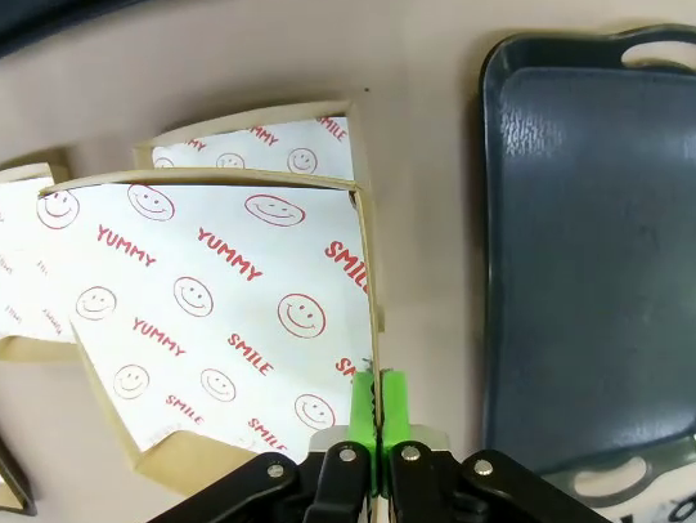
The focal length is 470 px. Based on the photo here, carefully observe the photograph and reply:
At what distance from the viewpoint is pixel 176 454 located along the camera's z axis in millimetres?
184

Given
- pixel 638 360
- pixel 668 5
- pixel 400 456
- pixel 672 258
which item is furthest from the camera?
pixel 638 360

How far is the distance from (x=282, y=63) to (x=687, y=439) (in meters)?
0.512

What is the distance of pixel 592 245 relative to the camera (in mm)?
293

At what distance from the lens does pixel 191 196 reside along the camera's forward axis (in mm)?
136

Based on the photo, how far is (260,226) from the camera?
5.34 inches

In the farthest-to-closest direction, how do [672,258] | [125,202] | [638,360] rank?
[638,360] > [672,258] > [125,202]

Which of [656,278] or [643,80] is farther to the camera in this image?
[656,278]

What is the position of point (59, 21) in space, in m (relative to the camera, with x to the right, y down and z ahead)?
(-0.189, -0.156, 0.234)

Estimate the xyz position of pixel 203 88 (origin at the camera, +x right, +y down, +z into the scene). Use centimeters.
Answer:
(-8.8, -10.5, 26.2)

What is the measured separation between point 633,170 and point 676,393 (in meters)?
0.231

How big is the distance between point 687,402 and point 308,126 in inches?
16.69

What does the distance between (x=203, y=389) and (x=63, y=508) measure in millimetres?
455

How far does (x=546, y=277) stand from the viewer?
30.1cm

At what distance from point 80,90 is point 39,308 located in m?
0.176

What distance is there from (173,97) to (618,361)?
383mm

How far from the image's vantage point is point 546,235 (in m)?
0.290

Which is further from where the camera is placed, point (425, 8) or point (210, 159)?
point (210, 159)

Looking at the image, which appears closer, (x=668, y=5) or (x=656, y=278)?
(x=668, y=5)

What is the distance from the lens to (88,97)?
26.2cm

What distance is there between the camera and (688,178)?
0.273 m

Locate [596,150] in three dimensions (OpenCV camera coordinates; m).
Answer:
(0.161, -0.074, 0.268)

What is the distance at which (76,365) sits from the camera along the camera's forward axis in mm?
342
